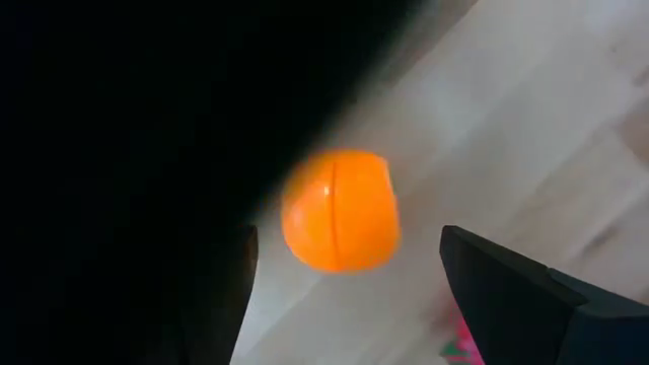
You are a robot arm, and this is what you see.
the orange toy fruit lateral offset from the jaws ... 0.5 centimetres to the left
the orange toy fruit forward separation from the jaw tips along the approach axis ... 1.5 centimetres
